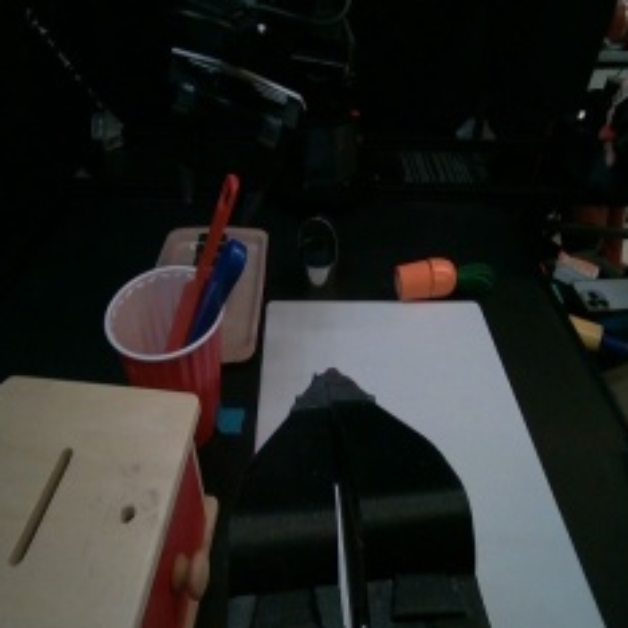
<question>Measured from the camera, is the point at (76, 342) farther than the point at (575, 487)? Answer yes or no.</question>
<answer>Yes</answer>
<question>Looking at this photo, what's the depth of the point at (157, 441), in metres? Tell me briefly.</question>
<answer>0.274 metres, roughly.</answer>
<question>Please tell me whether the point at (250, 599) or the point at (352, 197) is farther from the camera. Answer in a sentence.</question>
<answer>I'd go with the point at (352, 197).</answer>
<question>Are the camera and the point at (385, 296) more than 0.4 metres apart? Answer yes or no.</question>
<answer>Yes</answer>
